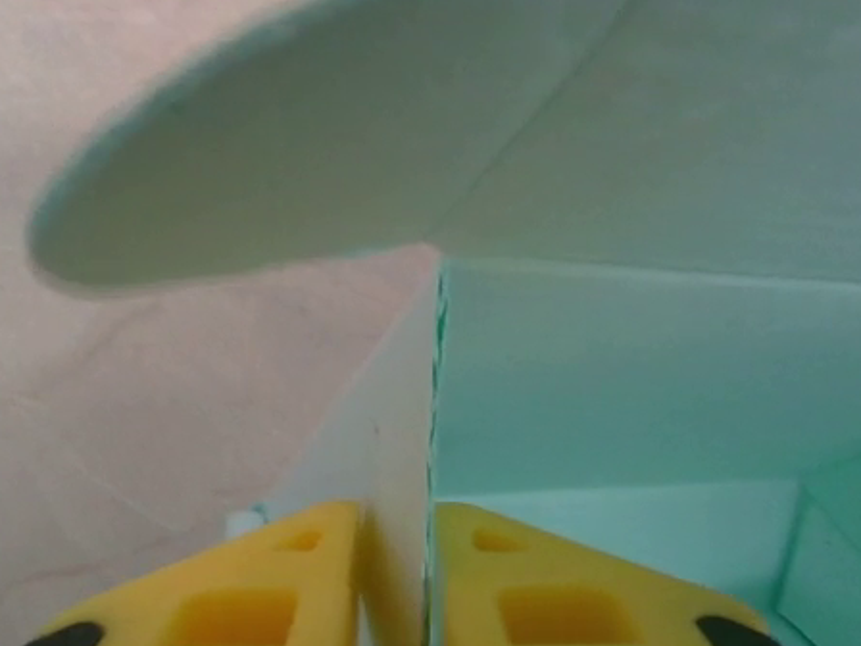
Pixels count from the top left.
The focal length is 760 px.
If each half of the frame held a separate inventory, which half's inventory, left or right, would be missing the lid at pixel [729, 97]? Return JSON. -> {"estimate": "left"}
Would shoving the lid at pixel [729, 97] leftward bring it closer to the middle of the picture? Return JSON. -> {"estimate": "yes"}
